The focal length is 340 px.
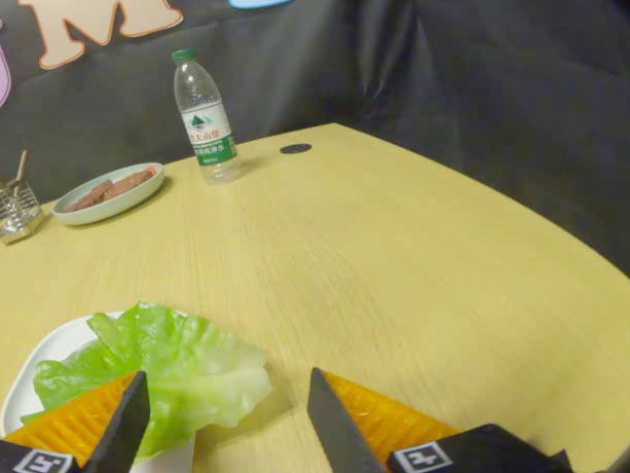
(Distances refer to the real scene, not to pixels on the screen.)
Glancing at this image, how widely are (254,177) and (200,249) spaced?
7.52 inches

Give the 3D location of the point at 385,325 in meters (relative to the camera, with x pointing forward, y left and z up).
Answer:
(0.206, -0.047, -0.063)

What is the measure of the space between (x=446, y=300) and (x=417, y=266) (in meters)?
0.045

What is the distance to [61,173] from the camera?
27.04 inches

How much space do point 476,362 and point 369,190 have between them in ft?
0.854

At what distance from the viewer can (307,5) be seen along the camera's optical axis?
0.625m

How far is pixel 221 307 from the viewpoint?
0.783 ft

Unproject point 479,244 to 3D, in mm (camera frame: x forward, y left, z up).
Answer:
(269, -145, -6)

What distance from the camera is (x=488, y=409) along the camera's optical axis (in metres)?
0.137

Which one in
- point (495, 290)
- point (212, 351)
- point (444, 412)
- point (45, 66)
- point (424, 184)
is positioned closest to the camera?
point (444, 412)

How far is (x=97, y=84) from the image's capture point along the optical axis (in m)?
0.616

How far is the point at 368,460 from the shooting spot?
0.077 meters

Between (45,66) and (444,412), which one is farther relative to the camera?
(45,66)

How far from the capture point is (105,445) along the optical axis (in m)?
0.069

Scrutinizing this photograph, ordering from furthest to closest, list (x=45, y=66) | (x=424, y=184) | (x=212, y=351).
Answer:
(x=45, y=66) → (x=424, y=184) → (x=212, y=351)

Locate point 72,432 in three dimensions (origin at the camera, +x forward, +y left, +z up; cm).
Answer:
(7.0, 7.4, -7.5)

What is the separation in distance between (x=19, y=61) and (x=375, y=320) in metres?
0.997

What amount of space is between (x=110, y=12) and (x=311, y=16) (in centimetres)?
48.6

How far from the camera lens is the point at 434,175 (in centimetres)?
40.3

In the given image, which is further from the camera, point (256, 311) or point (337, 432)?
point (256, 311)

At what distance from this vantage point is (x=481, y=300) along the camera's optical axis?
0.212m

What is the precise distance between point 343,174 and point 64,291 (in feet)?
1.233

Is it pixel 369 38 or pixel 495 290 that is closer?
pixel 495 290
